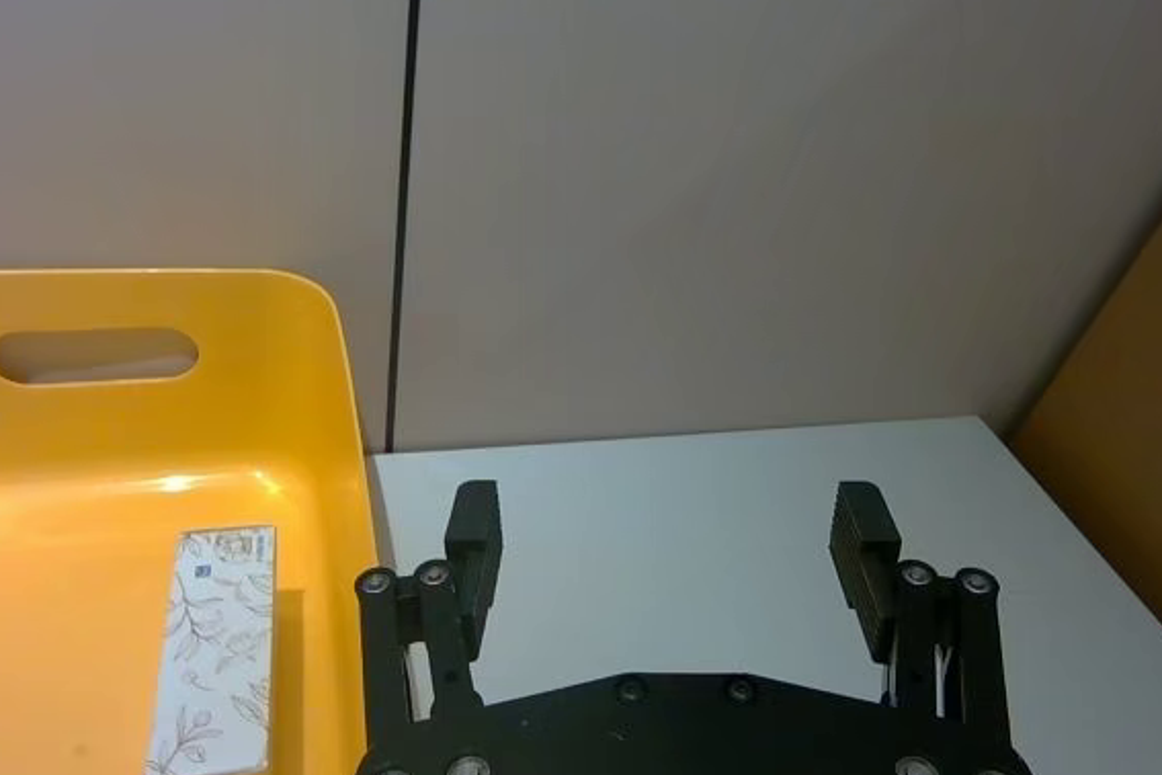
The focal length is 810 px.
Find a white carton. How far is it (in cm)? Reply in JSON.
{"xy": [210, 747], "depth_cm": 24.8}
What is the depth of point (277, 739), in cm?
32.4
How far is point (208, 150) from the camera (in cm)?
31.8
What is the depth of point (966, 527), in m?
0.497
